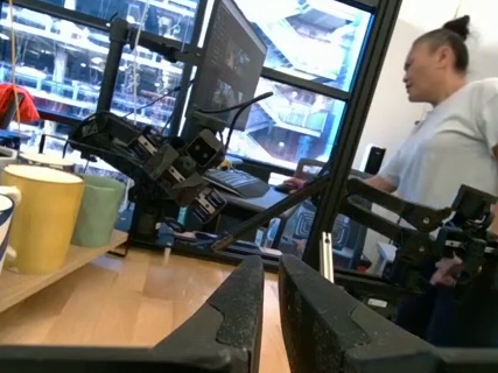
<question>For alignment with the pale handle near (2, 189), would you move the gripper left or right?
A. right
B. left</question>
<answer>B</answer>
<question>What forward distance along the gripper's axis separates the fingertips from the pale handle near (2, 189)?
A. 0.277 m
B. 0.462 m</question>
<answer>A</answer>
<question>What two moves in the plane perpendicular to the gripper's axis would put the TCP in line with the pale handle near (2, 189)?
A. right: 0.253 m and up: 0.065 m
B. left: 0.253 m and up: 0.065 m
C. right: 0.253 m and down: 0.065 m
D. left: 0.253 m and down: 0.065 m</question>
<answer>D</answer>
